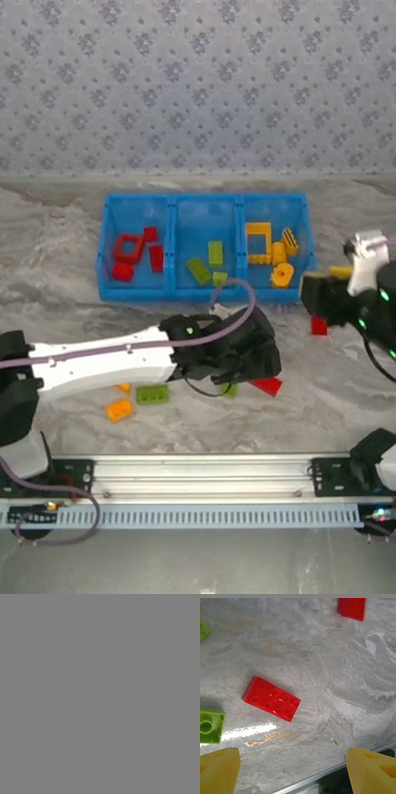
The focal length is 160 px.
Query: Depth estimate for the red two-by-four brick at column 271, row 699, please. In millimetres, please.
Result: Approximately 182 millimetres
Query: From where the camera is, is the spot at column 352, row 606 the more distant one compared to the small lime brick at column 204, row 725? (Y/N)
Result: Y
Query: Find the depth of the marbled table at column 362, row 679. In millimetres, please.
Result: Approximately 281 millimetres
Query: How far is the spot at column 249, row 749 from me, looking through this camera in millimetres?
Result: Approximately 199 millimetres
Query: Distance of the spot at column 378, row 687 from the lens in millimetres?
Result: Approximately 307 millimetres
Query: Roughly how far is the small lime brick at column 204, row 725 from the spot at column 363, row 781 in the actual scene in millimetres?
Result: Approximately 145 millimetres
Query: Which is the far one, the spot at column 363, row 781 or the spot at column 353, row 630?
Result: The spot at column 353, row 630
